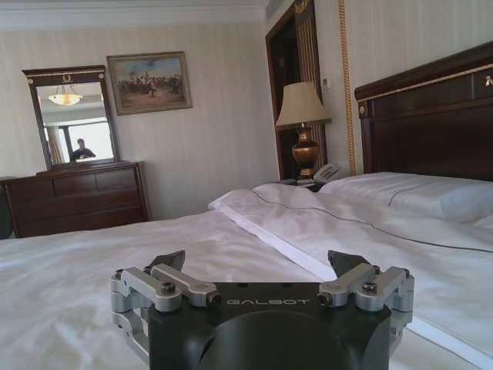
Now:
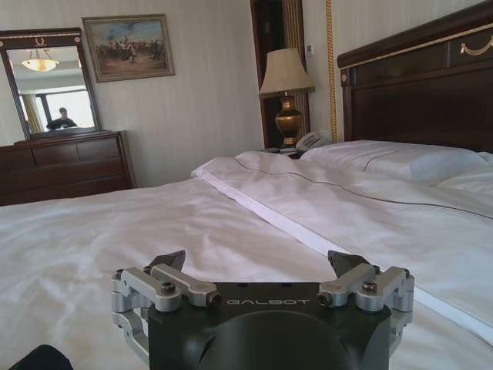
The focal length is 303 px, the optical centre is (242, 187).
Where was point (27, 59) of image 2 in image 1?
[53, 94]
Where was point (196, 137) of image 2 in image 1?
[212, 168]
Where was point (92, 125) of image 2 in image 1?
[110, 156]
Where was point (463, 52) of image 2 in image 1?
[488, 84]
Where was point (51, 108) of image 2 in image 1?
[72, 139]
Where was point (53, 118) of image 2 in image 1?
[74, 149]
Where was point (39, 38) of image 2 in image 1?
[66, 76]
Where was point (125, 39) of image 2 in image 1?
[145, 75]
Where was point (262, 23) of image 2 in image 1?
[277, 58]
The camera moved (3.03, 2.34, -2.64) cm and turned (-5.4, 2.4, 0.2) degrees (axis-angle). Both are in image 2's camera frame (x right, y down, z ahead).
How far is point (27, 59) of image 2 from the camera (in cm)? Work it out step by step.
Match in image 1: (53, 94)
Lens distortion: small
With the camera's turn undone = (53, 94) rotated by (5.4, -2.4, -0.2) degrees = (27, 59)
Shift in x = 27 - 27 = 0 px, too small to triangulate
Depth by eye ≈ 284.6 cm
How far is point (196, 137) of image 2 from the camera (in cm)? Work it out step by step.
Match in image 1: (212, 168)
Lens distortion: small
With the camera's turn undone = (212, 168) rotated by (5.4, -2.4, -0.2) degrees = (199, 139)
Shift in x = 199 - 196 = 3 px, too small to triangulate
Depth by eye ≈ 347.1 cm
